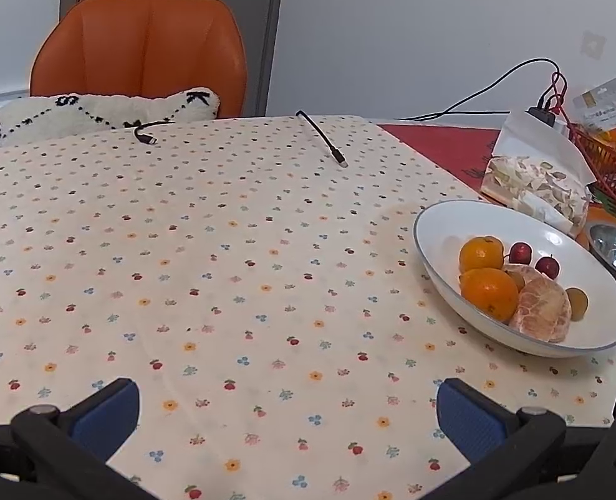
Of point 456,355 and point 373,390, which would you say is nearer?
point 373,390

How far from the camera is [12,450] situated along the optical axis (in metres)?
0.076

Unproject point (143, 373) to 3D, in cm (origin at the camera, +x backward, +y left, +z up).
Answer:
(-25.1, 9.6, -7.2)

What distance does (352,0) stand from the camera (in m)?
1.388

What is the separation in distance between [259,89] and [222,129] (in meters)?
1.456

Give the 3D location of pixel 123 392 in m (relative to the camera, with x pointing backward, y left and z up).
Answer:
(-0.122, 0.053, -0.041)

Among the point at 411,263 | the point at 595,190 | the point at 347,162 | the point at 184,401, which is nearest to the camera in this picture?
the point at 184,401

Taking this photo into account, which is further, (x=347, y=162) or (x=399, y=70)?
(x=399, y=70)

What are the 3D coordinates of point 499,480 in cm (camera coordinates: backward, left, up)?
(-6.7, -3.3, -3.9)

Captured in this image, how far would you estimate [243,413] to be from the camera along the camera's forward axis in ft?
0.792

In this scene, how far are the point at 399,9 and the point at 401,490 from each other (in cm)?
133.5

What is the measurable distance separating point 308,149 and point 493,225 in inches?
9.87

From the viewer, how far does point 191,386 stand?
25.0 cm

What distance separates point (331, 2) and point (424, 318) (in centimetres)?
147.1

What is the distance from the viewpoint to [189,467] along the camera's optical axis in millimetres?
206

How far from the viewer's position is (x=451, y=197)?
531 mm

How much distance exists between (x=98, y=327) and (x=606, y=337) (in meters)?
0.373

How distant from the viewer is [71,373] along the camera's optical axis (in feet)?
0.782

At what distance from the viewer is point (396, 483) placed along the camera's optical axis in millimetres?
217

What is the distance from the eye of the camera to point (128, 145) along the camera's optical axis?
1.717 ft

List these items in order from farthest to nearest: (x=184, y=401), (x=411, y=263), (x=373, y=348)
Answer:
1. (x=411, y=263)
2. (x=373, y=348)
3. (x=184, y=401)

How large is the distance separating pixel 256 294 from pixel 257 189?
16.0 cm

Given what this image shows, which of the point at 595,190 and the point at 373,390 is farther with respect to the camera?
the point at 595,190
